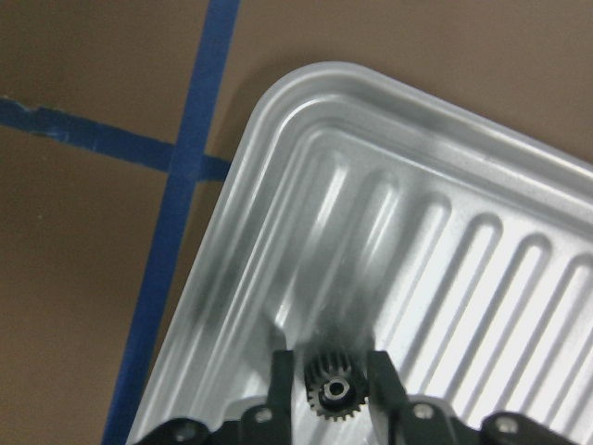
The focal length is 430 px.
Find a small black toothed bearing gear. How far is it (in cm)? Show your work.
Location: (336, 385)
Edge pixels: (307, 390), (365, 381)
Span in pixels = √((365 − 307)² + (390 − 381)²) = 59 px
Real span ≈ 2.1 cm
Depth = focal length × real span / span in pixels = 430 × 2.1 / 59 = 15.3 cm
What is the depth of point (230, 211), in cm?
14.2
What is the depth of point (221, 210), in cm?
13.9
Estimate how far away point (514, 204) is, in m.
0.153
